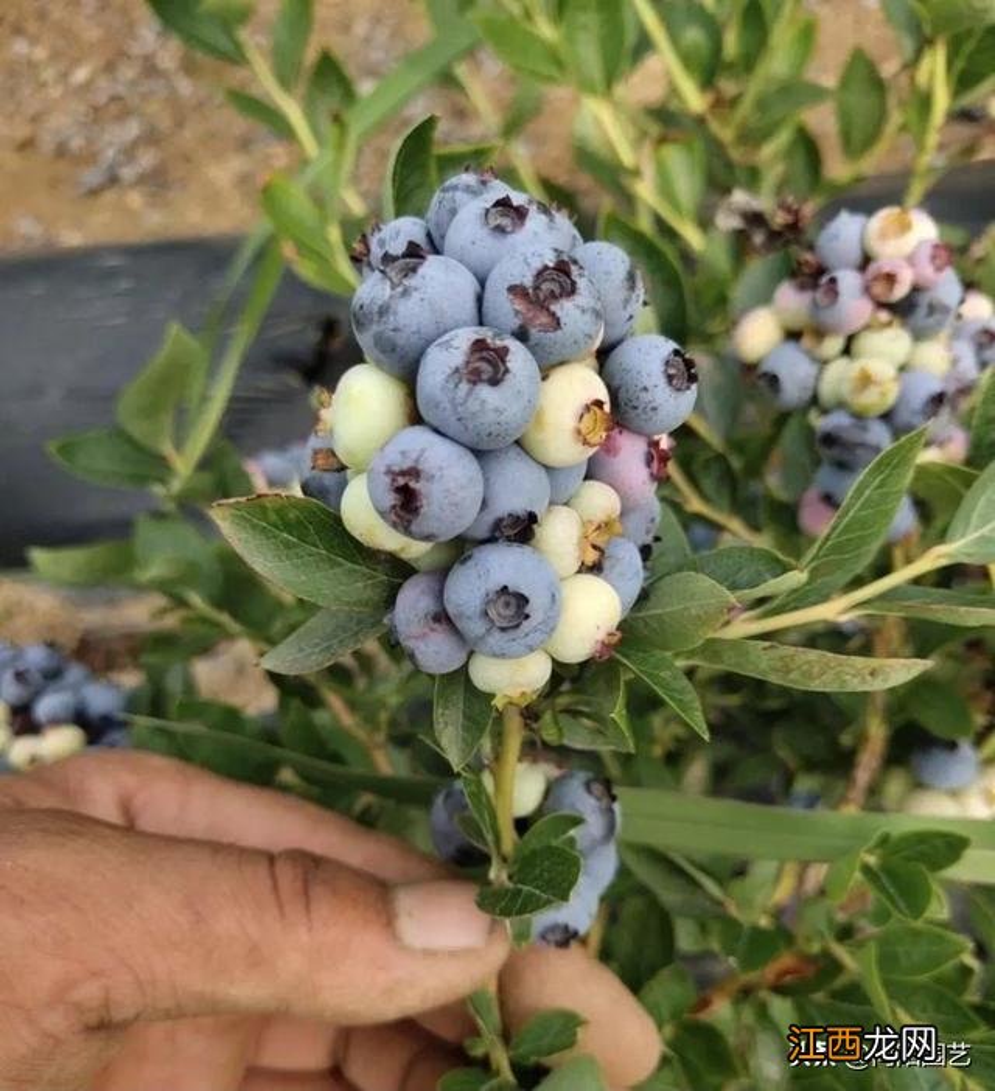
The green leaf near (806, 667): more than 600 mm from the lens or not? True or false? False
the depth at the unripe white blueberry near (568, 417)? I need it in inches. About 9.9 in.
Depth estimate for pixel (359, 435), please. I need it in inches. Roughly 9.9 in.
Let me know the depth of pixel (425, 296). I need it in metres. Approximately 0.247 m.
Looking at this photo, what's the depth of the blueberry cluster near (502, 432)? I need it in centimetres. I'd estimate 24.6 cm.
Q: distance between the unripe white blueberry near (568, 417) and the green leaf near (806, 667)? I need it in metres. Just about 0.059 m.
